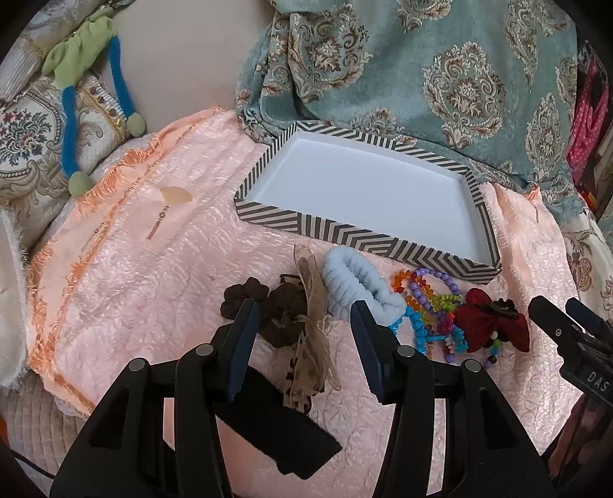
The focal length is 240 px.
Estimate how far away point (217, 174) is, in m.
0.342
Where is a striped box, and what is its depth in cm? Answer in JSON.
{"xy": [301, 223], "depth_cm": 25.1}
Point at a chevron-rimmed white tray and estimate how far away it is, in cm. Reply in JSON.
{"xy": [405, 203], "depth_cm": 31.1}
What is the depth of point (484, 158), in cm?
37.8
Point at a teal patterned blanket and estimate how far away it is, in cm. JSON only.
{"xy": [473, 82], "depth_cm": 29.6}
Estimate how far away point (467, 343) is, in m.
0.168
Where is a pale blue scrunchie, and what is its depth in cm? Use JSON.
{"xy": [352, 279], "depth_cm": 18.5}
